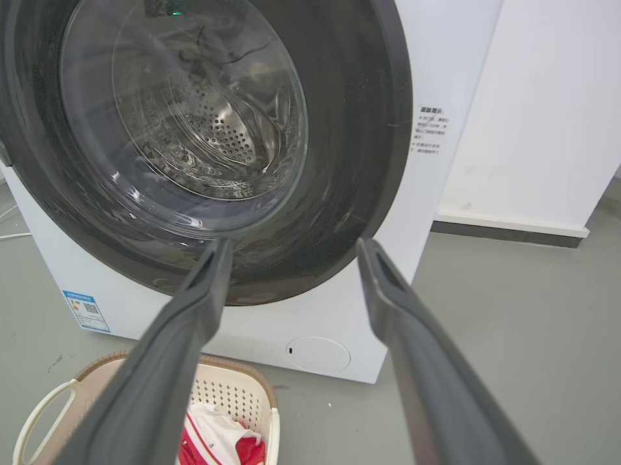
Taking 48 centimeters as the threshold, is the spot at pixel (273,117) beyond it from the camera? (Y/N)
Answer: N
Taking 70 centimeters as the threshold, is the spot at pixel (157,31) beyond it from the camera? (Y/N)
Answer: N
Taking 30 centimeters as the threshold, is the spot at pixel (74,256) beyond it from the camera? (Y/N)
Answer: Y
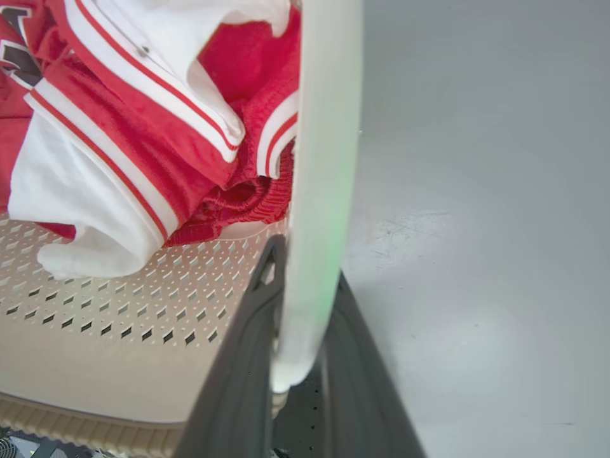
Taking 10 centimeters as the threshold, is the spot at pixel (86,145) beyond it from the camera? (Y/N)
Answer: Y
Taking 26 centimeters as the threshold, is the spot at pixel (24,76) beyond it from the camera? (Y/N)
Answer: N
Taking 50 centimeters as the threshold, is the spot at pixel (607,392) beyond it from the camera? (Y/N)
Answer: N
